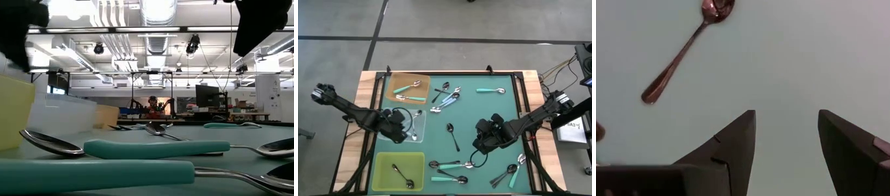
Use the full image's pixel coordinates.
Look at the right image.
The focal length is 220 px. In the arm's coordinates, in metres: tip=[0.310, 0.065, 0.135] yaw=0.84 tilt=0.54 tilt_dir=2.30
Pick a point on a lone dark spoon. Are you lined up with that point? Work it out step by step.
Lone dark spoon: pixel (718, 2)
Where the gripper would land: (773, 123)
Error right in the image ≈ -0.068 m
Error up in the image ≈ 0.147 m
Image right, in the arm's axes = (cos(yaw), sin(yaw)) = (cos(0.84), sin(0.84)) = (0.667, 0.745)
Image up, in the arm's axes = (-sin(yaw), cos(yaw)) = (-0.745, 0.667)
Move = error right × image right + error up × image up = -0.068 × (0.667, 0.745) + 0.147 × (-0.745, 0.667) = (-0.155, 0.047) m
Goal = tip + move = (0.310, 0.065) + (-0.155, 0.047) = (0.155, 0.112) m
Length of the move = √((-0.155)² + 0.047²) = 0.162 m
Lined up (within 0.02 m)? 0.162 ≥ 0.02, so no
